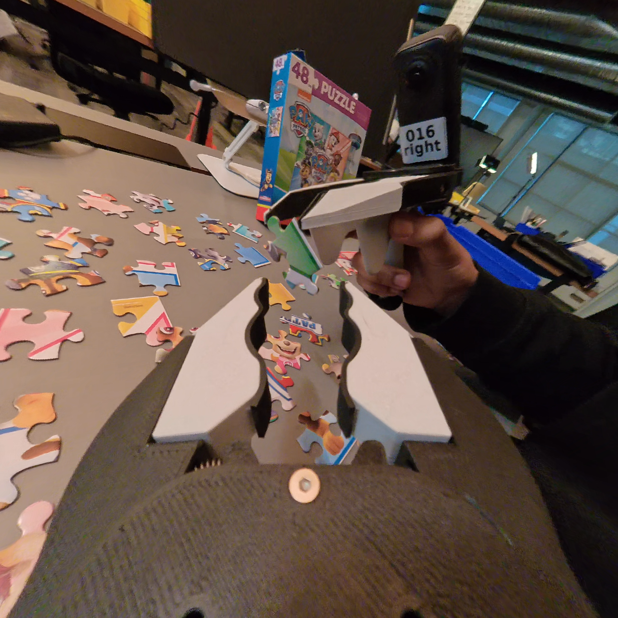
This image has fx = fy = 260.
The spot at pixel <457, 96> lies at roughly 191 millimeters from the camera.
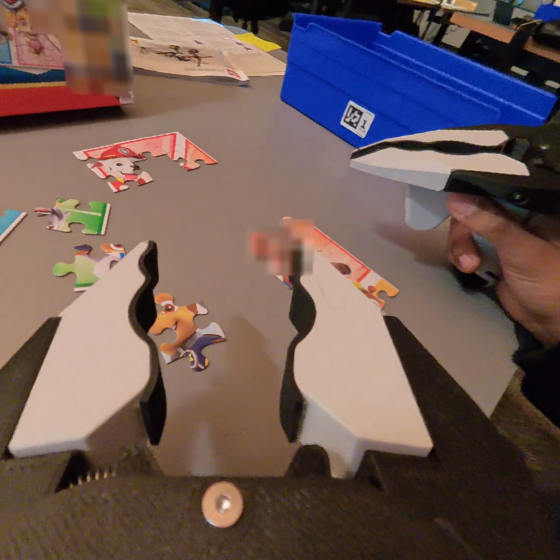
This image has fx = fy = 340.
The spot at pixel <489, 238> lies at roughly 253 millimeters from the camera.
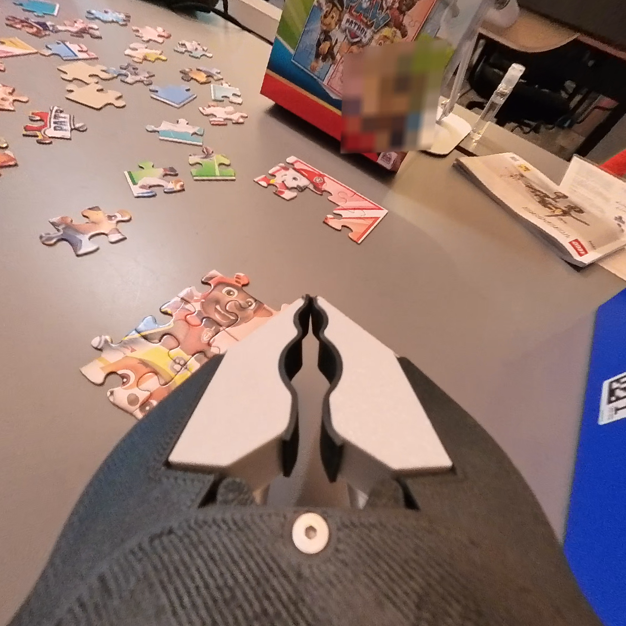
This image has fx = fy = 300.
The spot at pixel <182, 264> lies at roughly 213 millimeters from the camera.
